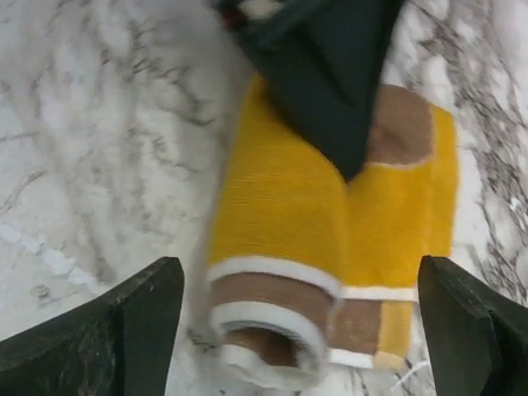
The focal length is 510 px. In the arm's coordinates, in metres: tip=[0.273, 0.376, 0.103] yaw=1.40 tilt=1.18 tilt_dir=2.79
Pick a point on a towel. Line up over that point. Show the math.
Towel: at (319, 242)
Going straight down, the gripper lands at: (262, 281)
Gap right in the image ≈ 0.022 m
Gap up in the image ≈ 0.016 m
Image right, in the arm's axes = (cos(yaw), sin(yaw)) = (cos(1.40), sin(1.40)) = (0.170, 0.985)
Image up, in the arm's axes = (-sin(yaw), cos(yaw)) = (-0.985, 0.170)
Move = gap right × image right + gap up × image up = 0.022 × (0.170, 0.985) + 0.016 × (-0.985, 0.170) = (-0.012, 0.024) m
Target = tip + move = (0.273, 0.376) + (-0.012, 0.024) = (0.261, 0.400) m
Distance to move = √((-0.012)² + 0.024²) = 0.027 m
Already lined up (within 0.02 m)? 0.027 ≥ 0.02, so no
